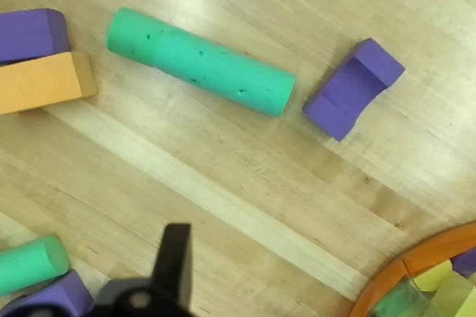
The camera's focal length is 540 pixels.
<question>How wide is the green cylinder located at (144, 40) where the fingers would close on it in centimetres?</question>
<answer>3.7 centimeters.</answer>
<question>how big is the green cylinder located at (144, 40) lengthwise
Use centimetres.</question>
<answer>15.6 centimeters.</answer>
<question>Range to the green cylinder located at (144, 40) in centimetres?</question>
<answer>44.2 centimeters.</answer>
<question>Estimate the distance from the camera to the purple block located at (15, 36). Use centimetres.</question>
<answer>44.2 centimeters.</answer>
